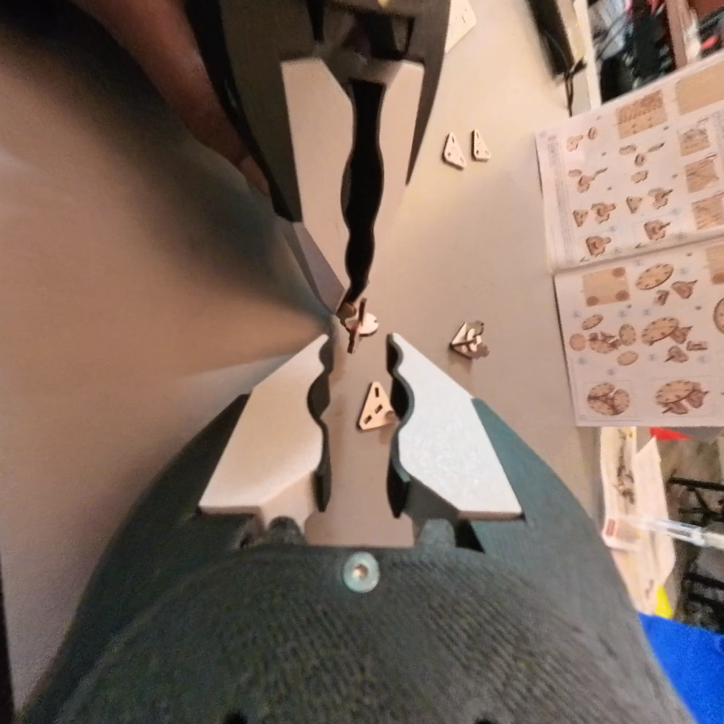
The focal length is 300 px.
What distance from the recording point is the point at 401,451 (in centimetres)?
7.6

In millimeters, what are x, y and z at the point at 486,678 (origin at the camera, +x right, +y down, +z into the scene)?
(16, 41, 40)

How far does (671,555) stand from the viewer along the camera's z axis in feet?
1.736

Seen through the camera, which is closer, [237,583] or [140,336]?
[237,583]

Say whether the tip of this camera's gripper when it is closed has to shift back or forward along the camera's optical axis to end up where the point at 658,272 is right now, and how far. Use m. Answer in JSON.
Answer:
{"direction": "forward", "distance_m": 0.156}

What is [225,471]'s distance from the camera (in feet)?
0.230

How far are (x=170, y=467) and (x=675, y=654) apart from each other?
411 millimetres

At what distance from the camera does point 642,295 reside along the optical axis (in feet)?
1.038

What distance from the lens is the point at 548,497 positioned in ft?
0.215

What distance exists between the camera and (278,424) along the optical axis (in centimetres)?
8.3

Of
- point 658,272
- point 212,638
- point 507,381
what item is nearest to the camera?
point 212,638

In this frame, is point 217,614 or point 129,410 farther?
point 129,410

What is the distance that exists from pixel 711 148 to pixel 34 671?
56.5cm

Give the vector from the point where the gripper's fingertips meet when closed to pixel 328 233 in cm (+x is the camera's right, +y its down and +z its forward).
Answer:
(-1.3, -3.5, -3.6)

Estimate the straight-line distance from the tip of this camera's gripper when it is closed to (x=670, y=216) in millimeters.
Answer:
368

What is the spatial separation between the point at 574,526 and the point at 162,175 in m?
0.184

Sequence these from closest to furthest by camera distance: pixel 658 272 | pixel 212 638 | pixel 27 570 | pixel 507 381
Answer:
1. pixel 212 638
2. pixel 27 570
3. pixel 507 381
4. pixel 658 272

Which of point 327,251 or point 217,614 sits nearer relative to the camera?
point 217,614

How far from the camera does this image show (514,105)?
34.1 centimetres

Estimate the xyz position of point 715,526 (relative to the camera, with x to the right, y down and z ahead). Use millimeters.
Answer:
(3849, 1788, 3307)

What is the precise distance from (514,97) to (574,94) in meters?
0.227

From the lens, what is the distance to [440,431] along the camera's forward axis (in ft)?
0.267

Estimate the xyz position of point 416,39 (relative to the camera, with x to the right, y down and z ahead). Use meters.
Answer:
(0.018, -0.107, 0.101)

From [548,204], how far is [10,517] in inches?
19.12

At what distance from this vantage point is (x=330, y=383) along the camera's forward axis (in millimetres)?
169

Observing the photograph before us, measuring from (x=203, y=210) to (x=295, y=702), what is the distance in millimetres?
164

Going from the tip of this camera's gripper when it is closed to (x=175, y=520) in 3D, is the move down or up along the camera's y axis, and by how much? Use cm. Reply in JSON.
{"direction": "down", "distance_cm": 4.6}
